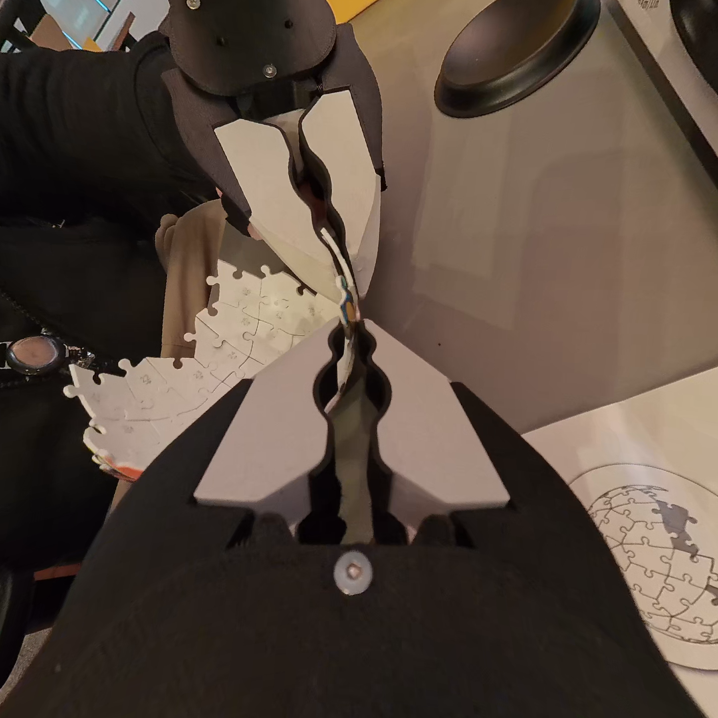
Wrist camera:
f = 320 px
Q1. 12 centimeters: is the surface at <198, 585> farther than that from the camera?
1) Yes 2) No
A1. 2)

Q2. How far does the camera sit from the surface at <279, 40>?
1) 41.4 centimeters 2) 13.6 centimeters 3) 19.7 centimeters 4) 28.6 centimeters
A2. 2)

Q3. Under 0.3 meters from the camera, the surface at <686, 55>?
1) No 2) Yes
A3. 2)

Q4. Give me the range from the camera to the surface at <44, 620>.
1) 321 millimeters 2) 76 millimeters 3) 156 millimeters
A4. 1)

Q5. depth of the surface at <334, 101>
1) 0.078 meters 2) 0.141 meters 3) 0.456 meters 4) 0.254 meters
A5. 2)

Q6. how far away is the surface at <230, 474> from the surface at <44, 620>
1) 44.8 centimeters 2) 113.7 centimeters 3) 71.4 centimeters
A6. 1)

